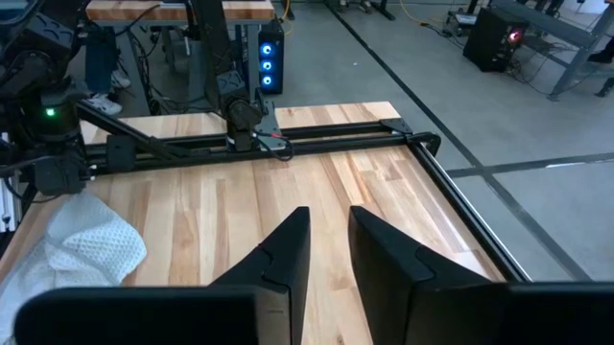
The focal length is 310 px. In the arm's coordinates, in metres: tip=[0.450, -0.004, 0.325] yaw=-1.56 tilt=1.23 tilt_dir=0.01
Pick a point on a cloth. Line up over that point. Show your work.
Cloth: pixel (88, 252)
Spot straight below the gripper: below the picture
Offset right in the picture ≈ -0.300 m
Offset up in the picture ≈ 0.174 m
Picture right, in the arm's axes = (cos(yaw), sin(yaw)) = (cos(-1.56), sin(-1.56)) = (0.011, -1.000)
Picture up, in the arm's axes = (-sin(yaw), cos(yaw)) = (1.000, 0.011)
Move = offset right * picture right + offset up * picture up = -0.300 * (0.011, -1.000) + 0.174 * (1.000, 0.011) = (0.171, 0.302) m
Target = tip + move = (0.450, -0.004) + (0.171, 0.302) = (0.621, 0.298) m
Distance to move = sqrt(0.171^2 + 0.302^2) = 0.347 m
Lined up before the move (within 0.02 m)? 0.347 >= 0.02, so no
